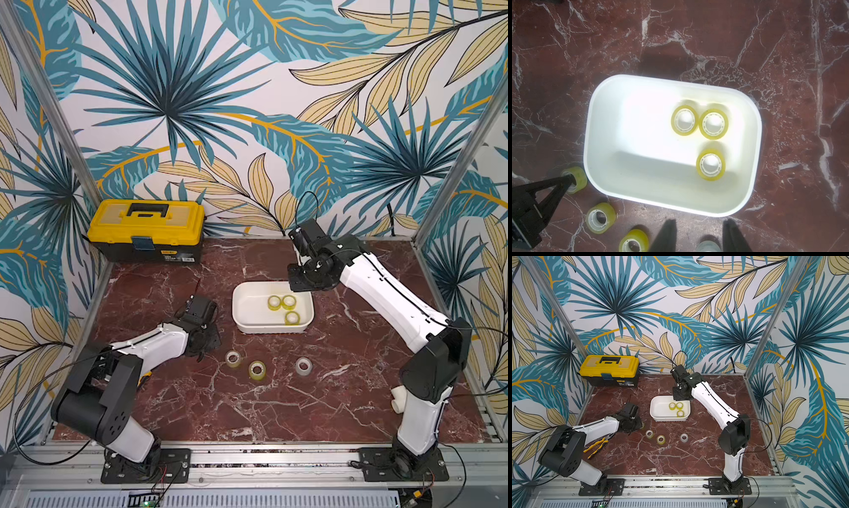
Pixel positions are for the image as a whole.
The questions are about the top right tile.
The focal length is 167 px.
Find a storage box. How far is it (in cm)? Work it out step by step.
Location: (588, 140)
Edge pixels: (585, 134), (758, 157)
Apparent size = sqrt((758 - 585)^2 + (157 - 134)^2) = 175 px
Actual size ≈ 24.6 cm
Depth = focal length * actual size / apparent size = 167 * 24.6 / 175 = 23.5 cm
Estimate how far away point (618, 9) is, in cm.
30.3
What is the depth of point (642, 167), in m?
0.299
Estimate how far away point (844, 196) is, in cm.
27.3
